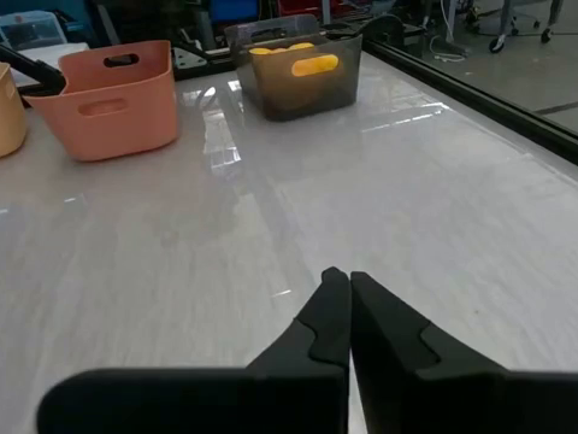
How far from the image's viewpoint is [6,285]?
0.973ft

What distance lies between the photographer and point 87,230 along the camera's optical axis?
34.0 cm

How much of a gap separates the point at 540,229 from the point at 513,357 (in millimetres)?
119

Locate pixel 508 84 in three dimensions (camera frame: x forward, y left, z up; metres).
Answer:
(2.694, -1.580, 0.949)

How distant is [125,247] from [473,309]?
257 mm

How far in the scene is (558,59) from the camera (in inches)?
117.63

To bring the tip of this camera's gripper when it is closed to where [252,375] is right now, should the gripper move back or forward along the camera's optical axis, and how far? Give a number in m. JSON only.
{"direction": "back", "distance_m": 0.073}

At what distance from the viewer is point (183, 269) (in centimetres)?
28.8

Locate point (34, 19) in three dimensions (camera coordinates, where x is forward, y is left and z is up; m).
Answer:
(2.220, 1.387, 1.076)

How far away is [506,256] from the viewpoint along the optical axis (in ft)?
0.844

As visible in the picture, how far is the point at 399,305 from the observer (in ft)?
0.267

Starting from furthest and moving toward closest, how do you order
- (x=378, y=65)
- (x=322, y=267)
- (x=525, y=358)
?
(x=378, y=65) → (x=322, y=267) → (x=525, y=358)

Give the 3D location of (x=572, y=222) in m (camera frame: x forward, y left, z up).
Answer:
(0.276, -0.212, -0.004)

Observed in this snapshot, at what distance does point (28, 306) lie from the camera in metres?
0.276

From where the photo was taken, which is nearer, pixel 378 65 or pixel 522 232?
pixel 522 232

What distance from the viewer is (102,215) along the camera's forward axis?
0.358 m

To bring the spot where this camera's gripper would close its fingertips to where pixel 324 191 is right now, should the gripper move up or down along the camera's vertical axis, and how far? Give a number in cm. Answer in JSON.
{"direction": "up", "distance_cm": 4.2}

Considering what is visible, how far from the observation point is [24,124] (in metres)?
0.512

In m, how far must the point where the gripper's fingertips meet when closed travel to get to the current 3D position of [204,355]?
0.148

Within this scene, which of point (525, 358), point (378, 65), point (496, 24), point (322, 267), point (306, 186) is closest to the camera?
point (525, 358)

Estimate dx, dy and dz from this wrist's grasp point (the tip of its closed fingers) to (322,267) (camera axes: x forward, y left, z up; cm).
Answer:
(16.4, -0.6, -1.6)

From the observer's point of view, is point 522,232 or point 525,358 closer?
point 525,358

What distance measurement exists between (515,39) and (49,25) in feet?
12.148

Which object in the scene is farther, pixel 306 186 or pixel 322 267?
pixel 306 186

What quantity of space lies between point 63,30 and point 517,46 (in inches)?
137.76

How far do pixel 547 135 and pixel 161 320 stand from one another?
1.261 feet

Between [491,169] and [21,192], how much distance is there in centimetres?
45.9
